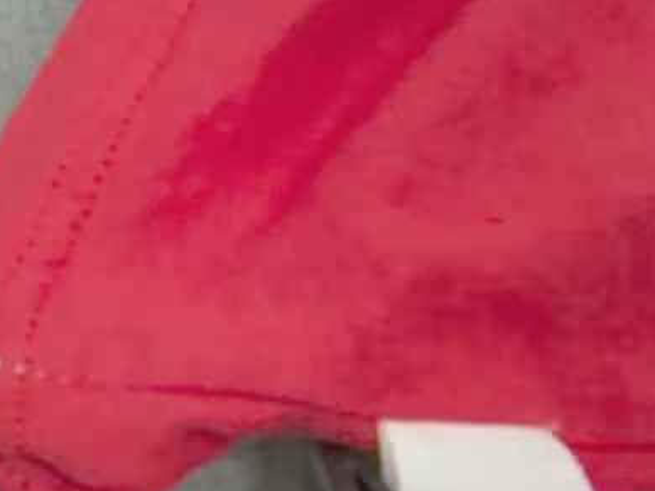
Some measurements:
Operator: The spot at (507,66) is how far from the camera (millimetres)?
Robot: 132 millimetres.
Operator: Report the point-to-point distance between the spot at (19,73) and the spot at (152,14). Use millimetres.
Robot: 21 millimetres.
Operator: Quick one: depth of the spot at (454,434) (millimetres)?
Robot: 102 millimetres.
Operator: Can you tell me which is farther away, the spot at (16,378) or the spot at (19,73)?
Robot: The spot at (19,73).
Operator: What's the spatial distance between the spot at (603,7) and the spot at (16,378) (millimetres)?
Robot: 107 millimetres.
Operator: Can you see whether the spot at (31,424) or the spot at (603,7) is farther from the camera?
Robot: The spot at (603,7).
